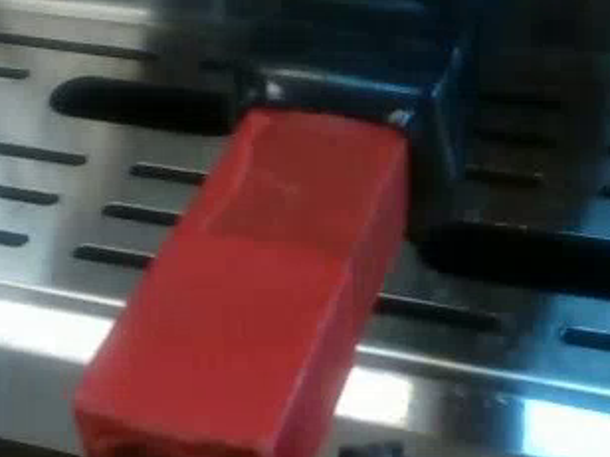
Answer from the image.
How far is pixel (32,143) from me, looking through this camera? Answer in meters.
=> 0.322 m
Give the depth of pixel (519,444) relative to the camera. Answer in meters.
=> 0.233 m
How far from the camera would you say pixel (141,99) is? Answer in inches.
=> 13.5 in
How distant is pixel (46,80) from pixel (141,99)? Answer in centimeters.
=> 2.8 cm
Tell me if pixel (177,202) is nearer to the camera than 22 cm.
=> no
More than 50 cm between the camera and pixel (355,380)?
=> no
